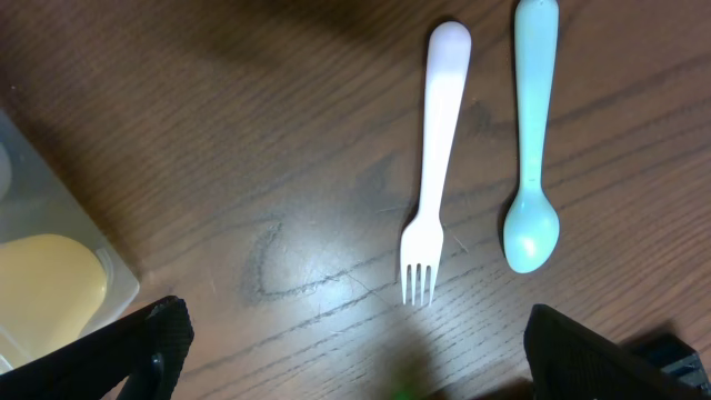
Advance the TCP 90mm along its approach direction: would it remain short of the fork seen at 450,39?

yes

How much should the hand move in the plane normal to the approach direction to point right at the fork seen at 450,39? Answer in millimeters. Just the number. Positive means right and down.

[49, -69]

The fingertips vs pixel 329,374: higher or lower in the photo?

higher

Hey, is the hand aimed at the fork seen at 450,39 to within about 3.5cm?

no

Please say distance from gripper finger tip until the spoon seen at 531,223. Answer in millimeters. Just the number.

158

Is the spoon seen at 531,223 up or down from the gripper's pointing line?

down

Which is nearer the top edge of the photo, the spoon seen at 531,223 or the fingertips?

the spoon seen at 531,223

